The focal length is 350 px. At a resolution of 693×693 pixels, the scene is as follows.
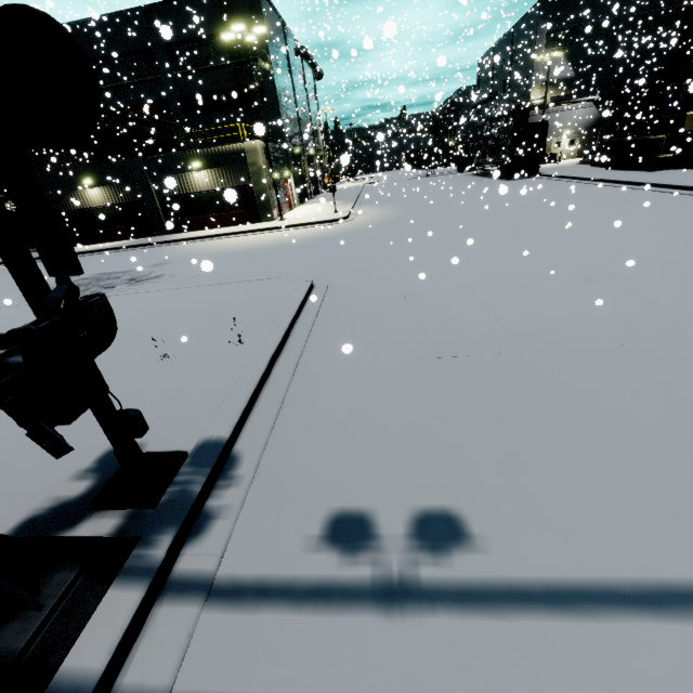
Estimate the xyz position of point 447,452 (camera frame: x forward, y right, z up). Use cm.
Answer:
(389, 114, -118)

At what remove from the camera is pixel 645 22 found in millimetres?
35594

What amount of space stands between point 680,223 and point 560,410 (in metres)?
11.4

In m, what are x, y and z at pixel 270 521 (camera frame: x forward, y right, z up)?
(3.40, -0.75, -1.72)

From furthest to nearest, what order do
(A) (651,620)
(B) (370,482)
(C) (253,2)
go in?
1. (C) (253,2)
2. (B) (370,482)
3. (A) (651,620)

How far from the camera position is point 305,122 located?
38844 mm

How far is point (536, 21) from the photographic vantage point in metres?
36.2

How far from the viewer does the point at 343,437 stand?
14.2 feet

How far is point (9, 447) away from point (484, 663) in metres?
5.93

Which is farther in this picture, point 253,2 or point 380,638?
point 253,2

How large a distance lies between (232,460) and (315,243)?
531 inches

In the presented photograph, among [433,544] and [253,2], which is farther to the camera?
[253,2]

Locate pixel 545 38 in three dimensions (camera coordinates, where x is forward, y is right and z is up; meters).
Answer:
(36.53, 20.95, 32.48)

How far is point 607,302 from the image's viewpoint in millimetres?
6691

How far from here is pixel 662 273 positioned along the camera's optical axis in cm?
762

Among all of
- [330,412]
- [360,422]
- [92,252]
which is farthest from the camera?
[92,252]

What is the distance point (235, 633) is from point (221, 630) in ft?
0.39

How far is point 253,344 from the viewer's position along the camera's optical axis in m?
6.46

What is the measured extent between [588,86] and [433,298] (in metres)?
47.8

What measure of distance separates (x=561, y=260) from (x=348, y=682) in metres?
10.1

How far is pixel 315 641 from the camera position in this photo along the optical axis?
249 centimetres

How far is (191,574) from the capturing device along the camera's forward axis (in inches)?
117

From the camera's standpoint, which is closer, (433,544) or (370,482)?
(433,544)
